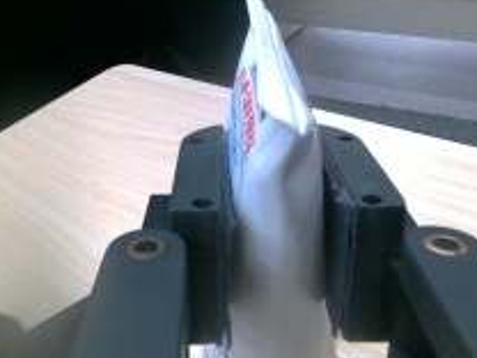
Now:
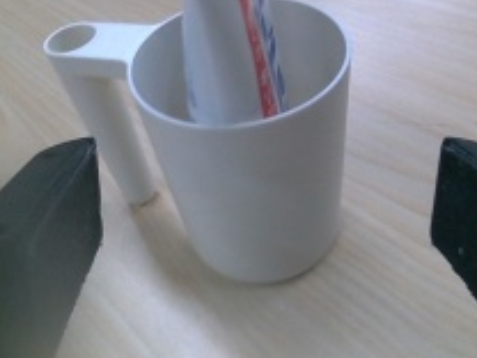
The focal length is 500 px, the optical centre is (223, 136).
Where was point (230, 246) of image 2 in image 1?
out of view
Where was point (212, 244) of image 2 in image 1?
out of view
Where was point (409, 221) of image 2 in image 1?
out of view
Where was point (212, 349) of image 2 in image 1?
out of view
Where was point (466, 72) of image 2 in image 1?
out of view
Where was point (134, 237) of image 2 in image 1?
out of view
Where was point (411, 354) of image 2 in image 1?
out of view
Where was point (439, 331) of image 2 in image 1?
out of view
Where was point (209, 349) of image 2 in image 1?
out of view
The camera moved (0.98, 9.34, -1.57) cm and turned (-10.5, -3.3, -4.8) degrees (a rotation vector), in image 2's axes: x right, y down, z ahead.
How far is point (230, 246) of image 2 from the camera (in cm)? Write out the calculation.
Same point in image 1: out of view, so can't triangulate
Estimated depth ≈ 19.4 cm
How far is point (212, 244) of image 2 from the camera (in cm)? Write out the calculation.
Same point in image 1: out of view, so can't triangulate
Estimated depth ≈ 20.0 cm
